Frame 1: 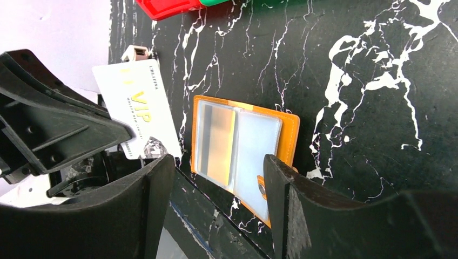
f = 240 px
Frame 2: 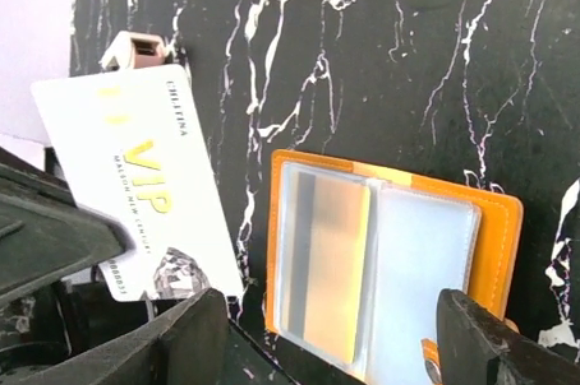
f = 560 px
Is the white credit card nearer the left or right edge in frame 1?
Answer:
left
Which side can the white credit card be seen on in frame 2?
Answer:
left
